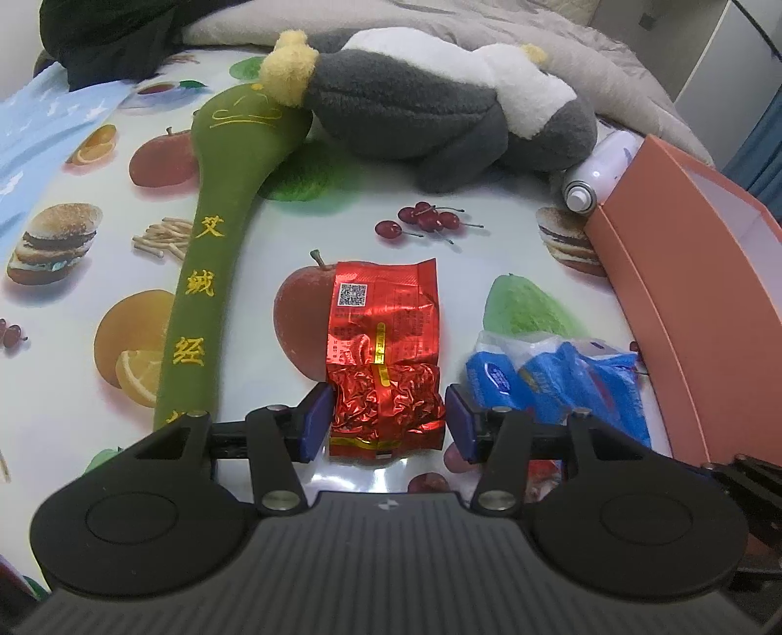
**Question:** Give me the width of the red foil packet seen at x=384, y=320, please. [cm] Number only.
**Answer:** 5.2

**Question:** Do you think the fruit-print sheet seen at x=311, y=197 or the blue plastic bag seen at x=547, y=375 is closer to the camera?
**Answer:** blue plastic bag

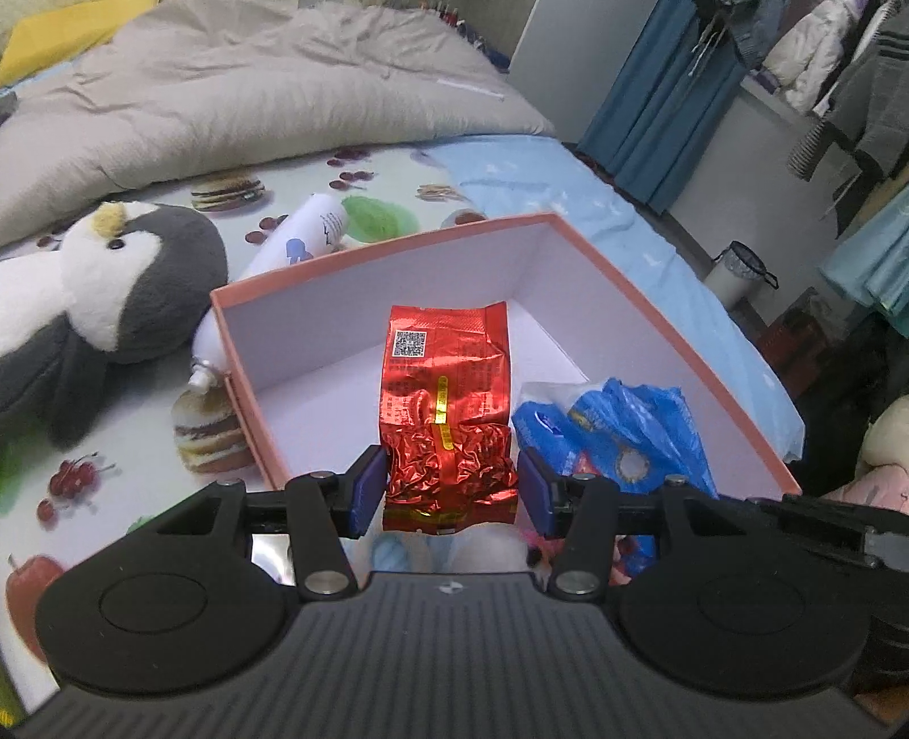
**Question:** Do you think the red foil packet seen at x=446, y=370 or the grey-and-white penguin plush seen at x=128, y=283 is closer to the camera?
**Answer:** red foil packet

